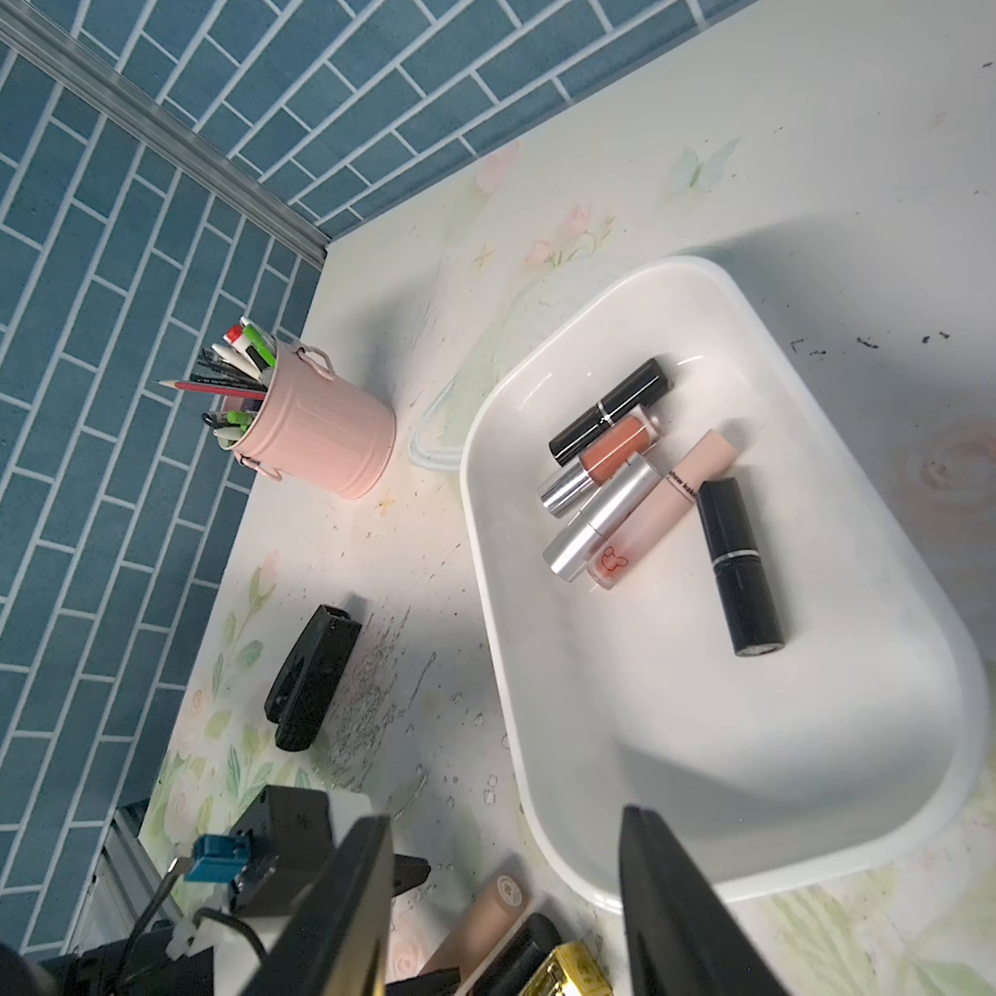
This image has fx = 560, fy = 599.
end effector tip to the pink pen cup at (324, 440) distance (inches) = 16.0
end effector tip to the white storage box at (764, 734) distance (inches) = 7.4
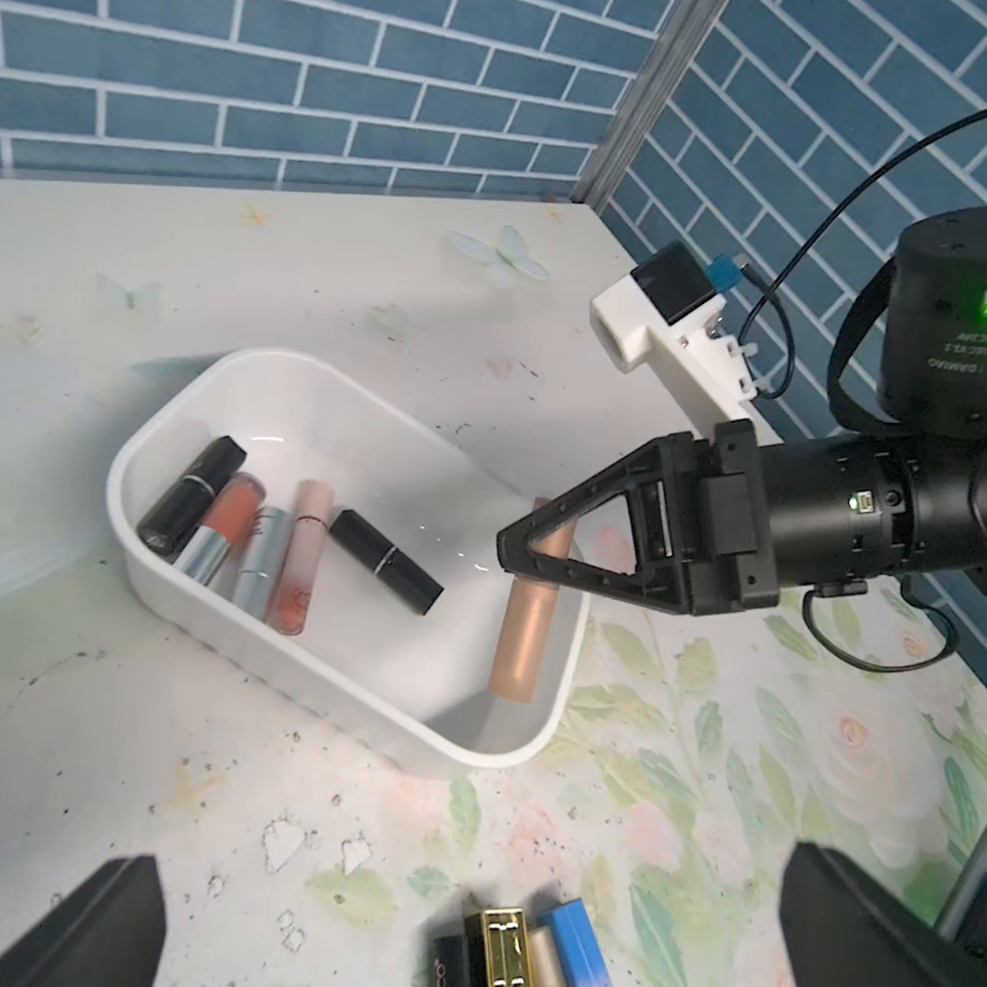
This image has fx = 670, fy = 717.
end effector tip to the storage box at (324, 675) distance (inches) = 8.5
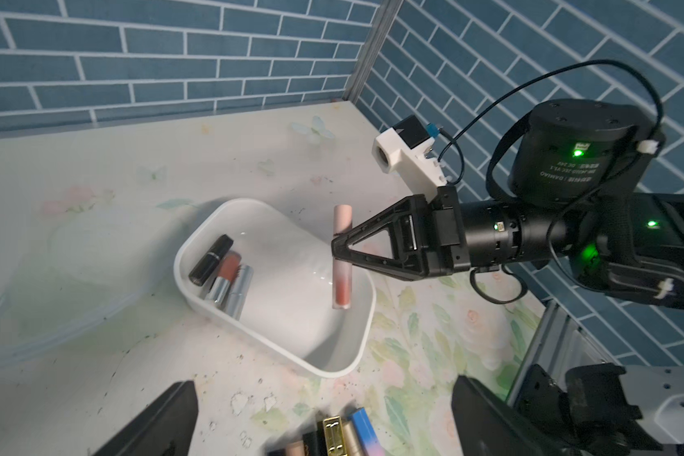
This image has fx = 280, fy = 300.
end effector tip to the pink lipstick at (342, 283) distance (inches) = 6.1
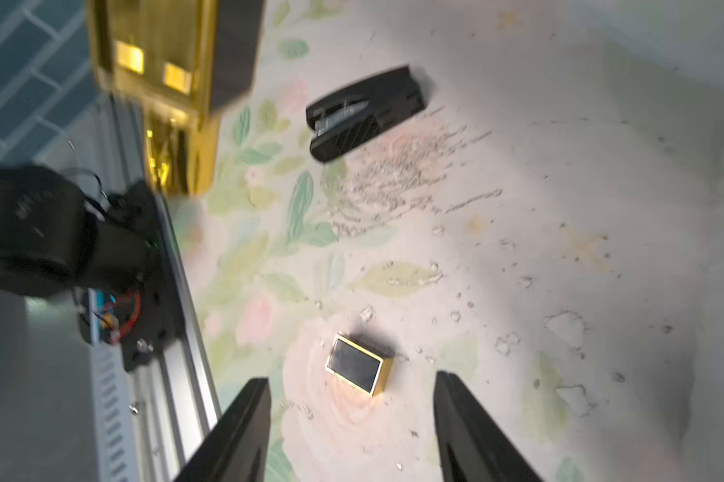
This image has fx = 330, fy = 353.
end effector tip to the small black-and-gold lipstick cap at (359, 369) distance (inches) = 5.1
